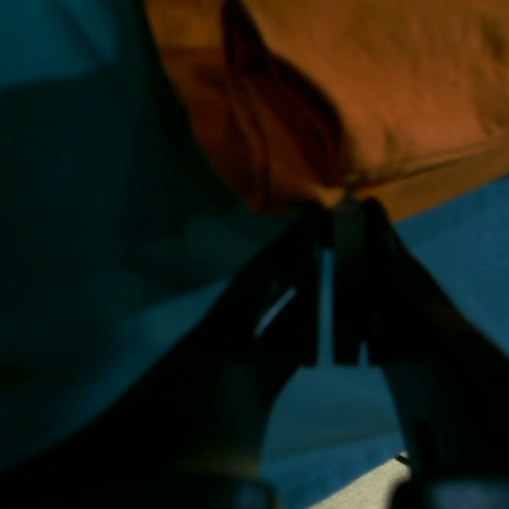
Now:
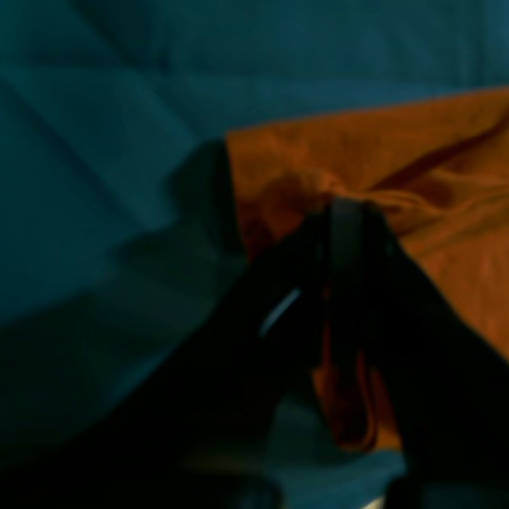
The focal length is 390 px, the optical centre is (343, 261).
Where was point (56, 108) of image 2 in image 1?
[98, 19]
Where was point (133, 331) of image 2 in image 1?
[152, 253]
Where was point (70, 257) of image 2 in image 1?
[96, 168]
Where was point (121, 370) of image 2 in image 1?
[135, 293]
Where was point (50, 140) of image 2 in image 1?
[89, 49]
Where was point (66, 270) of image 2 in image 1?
[90, 182]
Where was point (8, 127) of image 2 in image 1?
[48, 30]
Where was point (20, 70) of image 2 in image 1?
out of view
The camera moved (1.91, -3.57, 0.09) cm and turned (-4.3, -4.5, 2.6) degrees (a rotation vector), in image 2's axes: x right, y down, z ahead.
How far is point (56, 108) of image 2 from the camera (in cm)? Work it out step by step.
In image 1: (98, 19)
Lens distortion: small
Corrected for the turn = (98, 19) rotated by (4.3, 4.5, -2.6) degrees = (117, 0)
Disparity in y = 0 - 108 = -108 px
Pixels from centre = 0 - 261 = -261 px
Depth = (focal length * move down - pixels from centre * move ahead) / disparity = (390 * (-3.57) - (-261) * 0.09) / (-108) = (-1392.3 - (-23.49)) / (-108) = -1368.81 / (-108) = 12.7 cm
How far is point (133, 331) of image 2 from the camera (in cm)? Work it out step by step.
In image 1: (152, 253)
Lens distortion: small
Corrected for the turn = (152, 253) rotated by (4.3, 4.5, -2.6) degrees = (187, 232)
Disparity in y = 232 - 331 = -99 px
Pixels from centre = 232 - 261 = -29 px
Depth = (focal length * move down - pixels from centre * move ahead) / disparity = (390 * (-3.57) - (-29) * 0.09) / (-99) = (-1392.3 - (-2.61)) / (-99) = -1389.69 / (-99) = 14.0 cm
